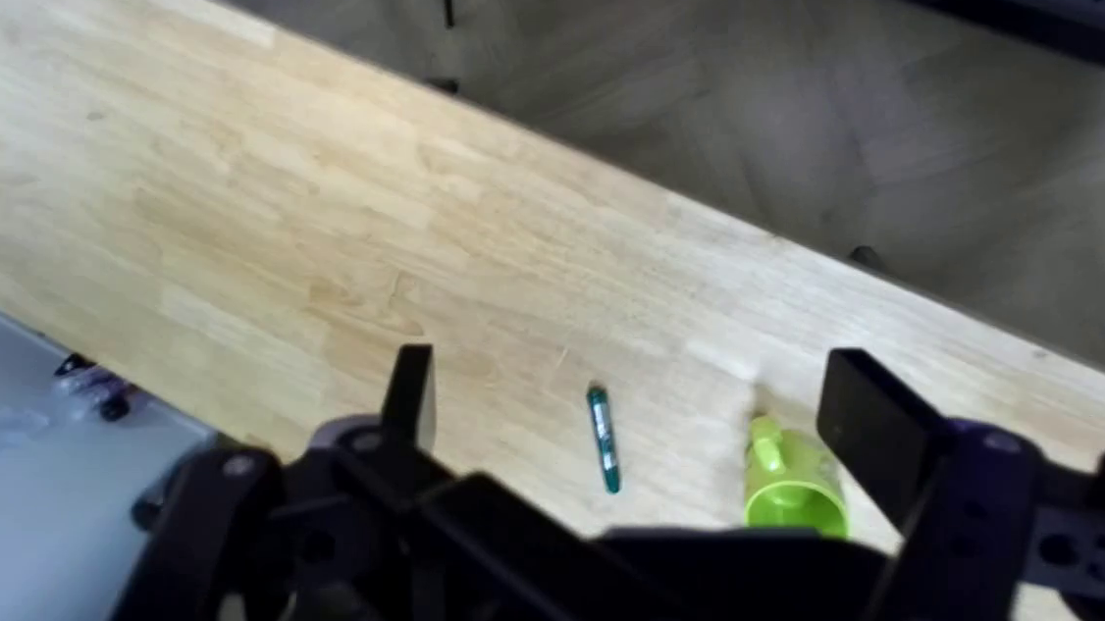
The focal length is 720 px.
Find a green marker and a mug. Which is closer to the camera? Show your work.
Green marker: at (599, 404), depth ≈ 72.6 cm
Mug: at (791, 463), depth ≈ 62.4 cm
Compare the depths: 62.4 < 72.6
Answer: mug
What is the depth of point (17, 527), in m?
1.469
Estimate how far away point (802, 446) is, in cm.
65.5
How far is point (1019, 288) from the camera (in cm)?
123.7
